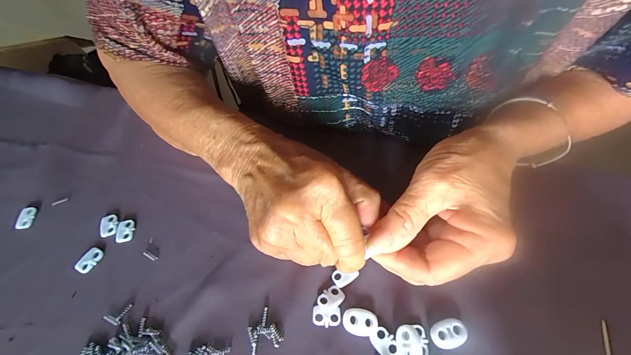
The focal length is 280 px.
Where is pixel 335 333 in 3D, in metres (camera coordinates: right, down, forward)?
(0.013, 0.101, 0.180)

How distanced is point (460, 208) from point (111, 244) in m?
0.255

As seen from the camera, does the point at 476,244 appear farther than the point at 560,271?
No

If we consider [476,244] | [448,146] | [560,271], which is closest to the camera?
[476,244]

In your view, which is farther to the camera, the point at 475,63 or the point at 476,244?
the point at 475,63

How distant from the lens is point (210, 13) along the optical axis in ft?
0.711

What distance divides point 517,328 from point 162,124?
30.0 cm

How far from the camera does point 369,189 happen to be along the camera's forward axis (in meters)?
0.187

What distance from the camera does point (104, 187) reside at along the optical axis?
253 mm

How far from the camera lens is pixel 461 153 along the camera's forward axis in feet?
0.548

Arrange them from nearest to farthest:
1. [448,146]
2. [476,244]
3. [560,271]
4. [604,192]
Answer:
[476,244] < [448,146] < [560,271] < [604,192]

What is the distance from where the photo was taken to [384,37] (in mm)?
176

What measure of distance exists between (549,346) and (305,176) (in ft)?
0.613

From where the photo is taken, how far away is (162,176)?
26.2 cm

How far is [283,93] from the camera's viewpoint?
0.243m

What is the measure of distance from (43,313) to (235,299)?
13.4 cm

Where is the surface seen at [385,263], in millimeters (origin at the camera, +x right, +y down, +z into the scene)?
(44, 53, 173)

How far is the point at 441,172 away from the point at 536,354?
0.131 m

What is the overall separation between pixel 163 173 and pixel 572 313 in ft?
1.105

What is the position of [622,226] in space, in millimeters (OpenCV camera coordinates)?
(229, 37, 208)

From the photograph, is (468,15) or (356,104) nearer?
(468,15)

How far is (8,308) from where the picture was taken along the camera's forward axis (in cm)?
19.7

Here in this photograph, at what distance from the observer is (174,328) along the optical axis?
7.34 inches
